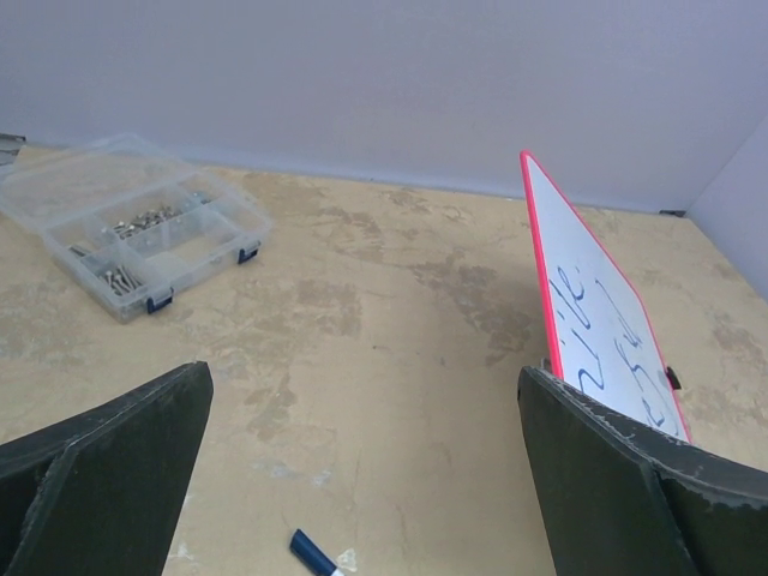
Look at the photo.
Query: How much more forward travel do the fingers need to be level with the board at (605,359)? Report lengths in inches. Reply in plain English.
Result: Moving straight along its axis, the tool tip reaches the level of the board after 7 inches.
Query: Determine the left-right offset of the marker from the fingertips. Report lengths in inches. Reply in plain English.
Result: The side offset from the fingertips to the marker works out to 2 inches left.
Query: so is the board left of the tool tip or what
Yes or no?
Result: no
